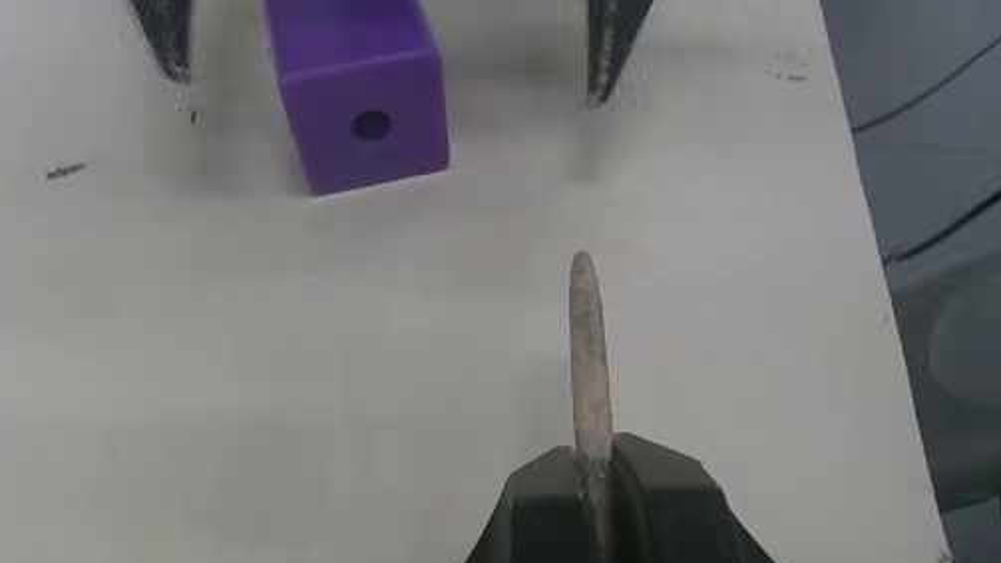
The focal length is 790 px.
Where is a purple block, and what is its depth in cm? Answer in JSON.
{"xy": [351, 38], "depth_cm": 13.5}
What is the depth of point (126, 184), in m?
0.153
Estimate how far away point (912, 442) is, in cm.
12.9
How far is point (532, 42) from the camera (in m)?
0.174
